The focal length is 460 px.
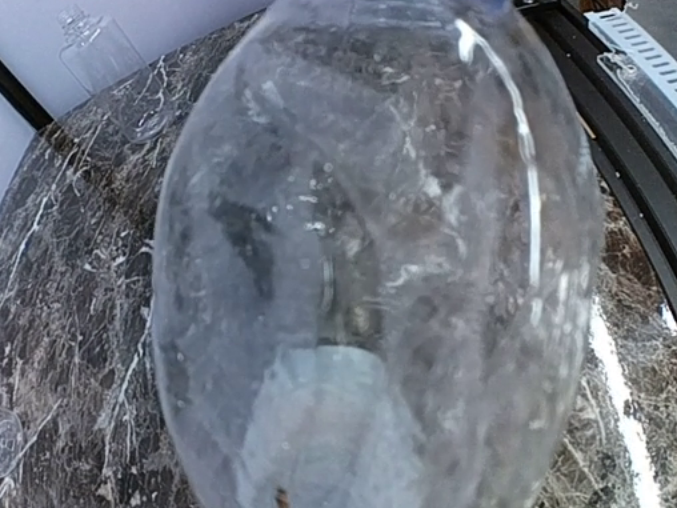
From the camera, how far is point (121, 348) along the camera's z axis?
314 millimetres

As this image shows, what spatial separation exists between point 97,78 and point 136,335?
274 mm

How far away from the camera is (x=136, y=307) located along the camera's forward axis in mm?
333

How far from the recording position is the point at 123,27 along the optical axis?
24.57 inches

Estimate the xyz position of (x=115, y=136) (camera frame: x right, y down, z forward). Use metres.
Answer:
(-0.277, -0.148, 0.512)

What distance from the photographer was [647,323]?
0.201m

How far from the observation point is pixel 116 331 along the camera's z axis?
326 mm

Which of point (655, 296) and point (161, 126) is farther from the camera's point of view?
point (161, 126)

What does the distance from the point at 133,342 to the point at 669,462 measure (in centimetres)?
34.6

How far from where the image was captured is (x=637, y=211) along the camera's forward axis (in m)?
0.239

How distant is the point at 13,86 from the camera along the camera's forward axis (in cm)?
64.6

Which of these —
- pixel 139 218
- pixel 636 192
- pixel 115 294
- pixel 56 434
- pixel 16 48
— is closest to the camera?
pixel 636 192

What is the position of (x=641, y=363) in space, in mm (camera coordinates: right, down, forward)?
(153, 54, 192)

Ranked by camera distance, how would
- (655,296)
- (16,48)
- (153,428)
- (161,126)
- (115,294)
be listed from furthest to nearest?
(16,48) → (161,126) → (115,294) → (153,428) → (655,296)

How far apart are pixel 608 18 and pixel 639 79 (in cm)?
10.2

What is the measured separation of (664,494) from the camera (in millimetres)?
154

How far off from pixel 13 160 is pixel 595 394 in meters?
0.861

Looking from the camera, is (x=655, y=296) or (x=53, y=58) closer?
(x=655, y=296)

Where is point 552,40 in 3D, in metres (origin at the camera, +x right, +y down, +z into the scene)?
(0.188, -0.186, 0.342)

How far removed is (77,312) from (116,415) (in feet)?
0.396

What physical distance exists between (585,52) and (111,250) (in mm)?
450

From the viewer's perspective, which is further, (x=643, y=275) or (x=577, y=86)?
(x=577, y=86)

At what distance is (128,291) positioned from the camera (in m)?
0.346
